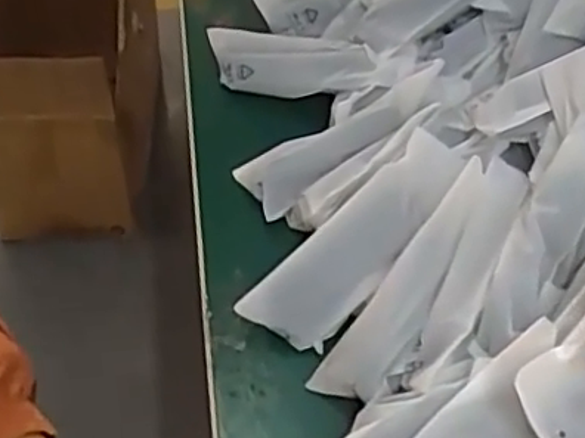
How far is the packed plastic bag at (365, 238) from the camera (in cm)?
49.4
